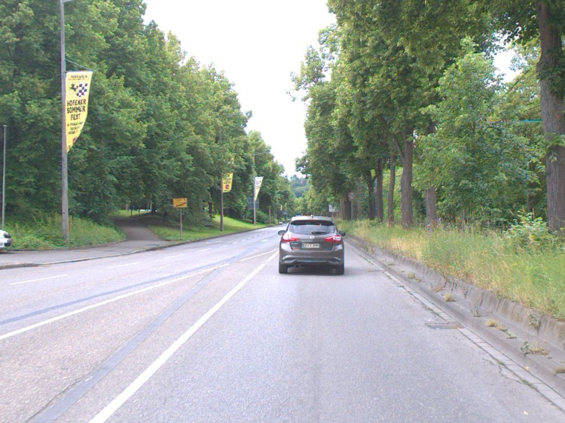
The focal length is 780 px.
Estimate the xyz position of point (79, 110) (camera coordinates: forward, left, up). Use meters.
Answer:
(36.24, 9.27, 4.42)

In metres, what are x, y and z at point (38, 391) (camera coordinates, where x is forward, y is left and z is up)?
(6.95, 2.14, -1.51)

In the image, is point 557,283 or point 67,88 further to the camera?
point 67,88

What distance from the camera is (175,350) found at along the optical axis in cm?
902

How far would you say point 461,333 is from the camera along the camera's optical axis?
34.5 feet

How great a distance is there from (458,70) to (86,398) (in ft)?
60.5

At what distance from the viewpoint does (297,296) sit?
49.3 feet

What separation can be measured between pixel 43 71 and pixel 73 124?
6.06 metres

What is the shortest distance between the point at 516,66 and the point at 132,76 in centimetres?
2673

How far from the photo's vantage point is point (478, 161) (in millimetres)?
23285

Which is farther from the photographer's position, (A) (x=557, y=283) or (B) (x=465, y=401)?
(A) (x=557, y=283)

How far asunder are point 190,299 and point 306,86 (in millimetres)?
27377

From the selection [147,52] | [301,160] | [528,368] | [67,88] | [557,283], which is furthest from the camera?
[301,160]

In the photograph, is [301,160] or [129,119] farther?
[301,160]

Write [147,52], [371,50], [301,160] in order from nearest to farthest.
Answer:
[371,50] < [147,52] < [301,160]

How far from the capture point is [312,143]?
5286 cm

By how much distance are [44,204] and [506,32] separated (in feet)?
92.2

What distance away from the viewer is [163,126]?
5168 centimetres

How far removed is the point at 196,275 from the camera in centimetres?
1999

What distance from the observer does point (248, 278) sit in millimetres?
19217

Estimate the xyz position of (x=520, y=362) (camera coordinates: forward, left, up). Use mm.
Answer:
(8169, -2543, -1546)

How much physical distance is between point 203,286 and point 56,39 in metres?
25.2

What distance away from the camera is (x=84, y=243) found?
3934cm
